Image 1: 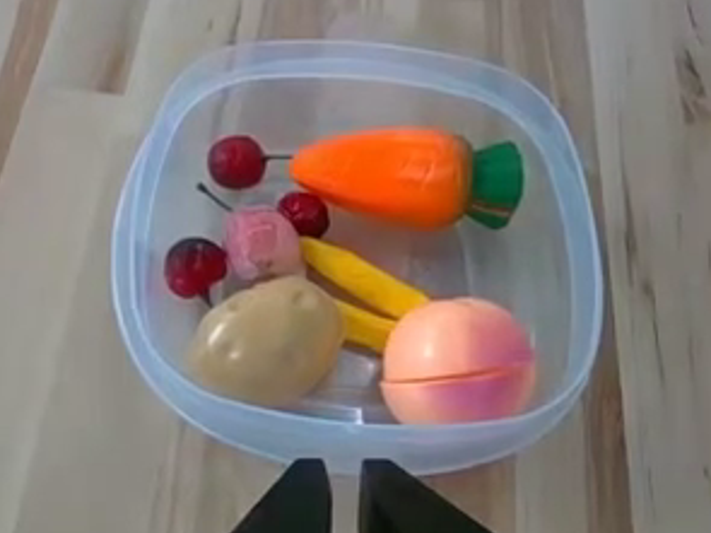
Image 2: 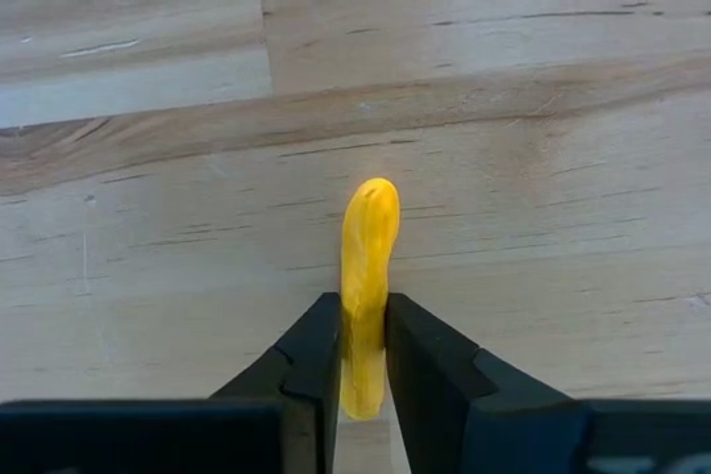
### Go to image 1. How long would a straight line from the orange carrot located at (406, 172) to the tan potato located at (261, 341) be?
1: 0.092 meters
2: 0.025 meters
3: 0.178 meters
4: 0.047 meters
1

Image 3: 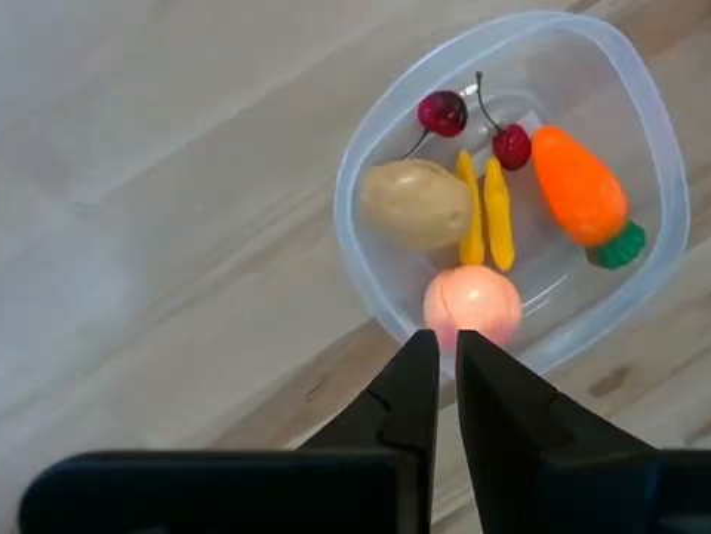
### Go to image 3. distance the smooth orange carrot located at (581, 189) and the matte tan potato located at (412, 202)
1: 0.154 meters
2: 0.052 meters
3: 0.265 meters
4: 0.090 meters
4

